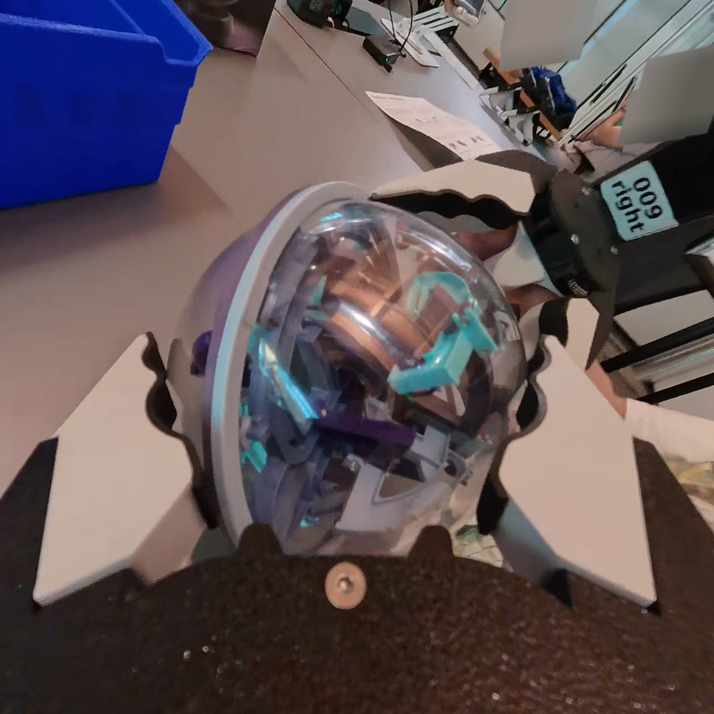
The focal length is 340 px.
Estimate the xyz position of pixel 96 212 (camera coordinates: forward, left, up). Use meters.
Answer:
(0.215, 0.172, 0.095)

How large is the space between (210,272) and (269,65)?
428 mm

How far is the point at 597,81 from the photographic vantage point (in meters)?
4.737

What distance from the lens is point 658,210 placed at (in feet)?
0.622

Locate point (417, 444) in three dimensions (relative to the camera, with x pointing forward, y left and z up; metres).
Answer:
(0.115, -0.020, -0.029)

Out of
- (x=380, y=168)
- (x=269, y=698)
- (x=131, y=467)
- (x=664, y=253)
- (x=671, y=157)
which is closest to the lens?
(x=269, y=698)

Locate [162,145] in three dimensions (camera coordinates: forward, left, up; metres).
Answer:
(0.225, 0.134, 0.145)

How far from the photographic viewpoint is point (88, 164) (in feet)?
0.645

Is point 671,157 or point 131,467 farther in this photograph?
point 671,157

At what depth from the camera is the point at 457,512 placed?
0.428 feet

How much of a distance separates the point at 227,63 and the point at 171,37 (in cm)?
25.3

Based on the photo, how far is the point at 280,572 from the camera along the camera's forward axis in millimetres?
51

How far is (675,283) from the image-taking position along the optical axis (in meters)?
0.852

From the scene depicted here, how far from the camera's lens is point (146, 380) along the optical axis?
0.310 ft

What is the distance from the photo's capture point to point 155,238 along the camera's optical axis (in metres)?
0.231

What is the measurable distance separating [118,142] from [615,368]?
0.802m

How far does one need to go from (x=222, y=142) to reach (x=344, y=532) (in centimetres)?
35.7

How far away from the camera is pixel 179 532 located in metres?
0.064

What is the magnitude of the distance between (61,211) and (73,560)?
23.6 centimetres

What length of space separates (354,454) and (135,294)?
0.182 m

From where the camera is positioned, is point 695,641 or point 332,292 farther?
point 332,292

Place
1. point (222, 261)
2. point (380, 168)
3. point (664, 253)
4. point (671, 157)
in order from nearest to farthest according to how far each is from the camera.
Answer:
point (222, 261) → point (671, 157) → point (380, 168) → point (664, 253)

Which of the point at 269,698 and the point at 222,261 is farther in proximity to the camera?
the point at 222,261
